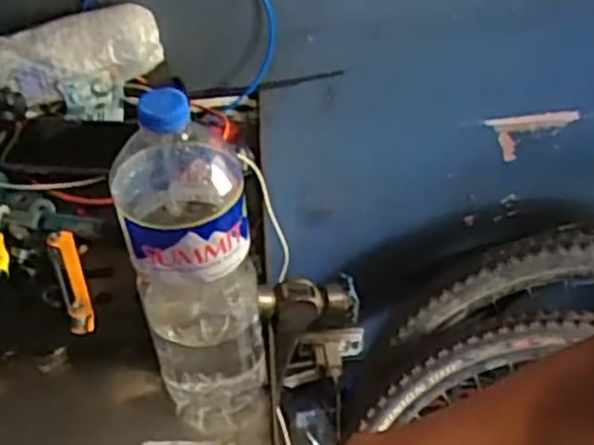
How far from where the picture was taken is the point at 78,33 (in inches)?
31.76

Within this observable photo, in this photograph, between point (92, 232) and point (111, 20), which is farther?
point (111, 20)

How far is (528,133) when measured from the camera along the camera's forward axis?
3.416ft

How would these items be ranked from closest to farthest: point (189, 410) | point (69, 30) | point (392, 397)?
point (189, 410)
point (69, 30)
point (392, 397)

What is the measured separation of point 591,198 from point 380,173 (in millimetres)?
343

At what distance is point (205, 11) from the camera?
907 mm

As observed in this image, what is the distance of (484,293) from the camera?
1076mm

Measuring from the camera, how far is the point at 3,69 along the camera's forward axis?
80.1cm

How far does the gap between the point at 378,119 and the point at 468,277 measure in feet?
0.86

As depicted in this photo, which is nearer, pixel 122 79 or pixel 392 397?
pixel 122 79

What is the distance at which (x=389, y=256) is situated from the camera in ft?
4.00

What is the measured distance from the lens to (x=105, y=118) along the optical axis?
0.83 metres

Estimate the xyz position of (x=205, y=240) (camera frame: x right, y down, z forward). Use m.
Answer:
(-0.060, 0.012, 0.495)

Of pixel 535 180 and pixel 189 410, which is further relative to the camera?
pixel 535 180

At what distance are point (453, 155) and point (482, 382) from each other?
0.34m

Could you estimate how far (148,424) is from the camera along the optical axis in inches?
25.71

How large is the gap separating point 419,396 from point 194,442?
1.723 feet

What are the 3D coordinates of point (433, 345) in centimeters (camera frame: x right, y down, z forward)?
(20.8, 18.9, 114.4)

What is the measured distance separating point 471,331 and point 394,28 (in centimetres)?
47.7

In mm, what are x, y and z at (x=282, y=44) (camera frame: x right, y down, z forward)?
(-17, -217, 914)

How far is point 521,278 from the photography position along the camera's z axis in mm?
1060

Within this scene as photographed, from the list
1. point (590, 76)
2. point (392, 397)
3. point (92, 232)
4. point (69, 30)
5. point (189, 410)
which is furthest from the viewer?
point (392, 397)

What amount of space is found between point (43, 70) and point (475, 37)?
496mm
